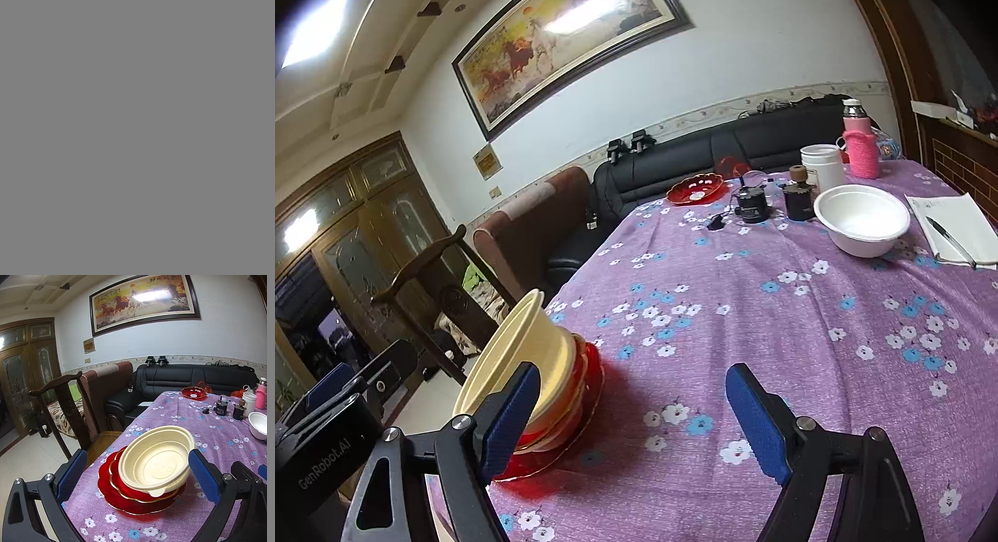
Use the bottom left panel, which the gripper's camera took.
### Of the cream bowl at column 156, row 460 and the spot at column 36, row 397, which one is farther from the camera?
the spot at column 36, row 397

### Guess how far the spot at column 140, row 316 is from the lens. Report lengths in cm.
160.8 centimetres

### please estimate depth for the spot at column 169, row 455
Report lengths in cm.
23.7 centimetres

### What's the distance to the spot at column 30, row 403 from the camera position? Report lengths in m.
2.180 metres

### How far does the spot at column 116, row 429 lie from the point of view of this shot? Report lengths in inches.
63.0 inches

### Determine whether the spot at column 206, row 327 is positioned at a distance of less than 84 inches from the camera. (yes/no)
yes

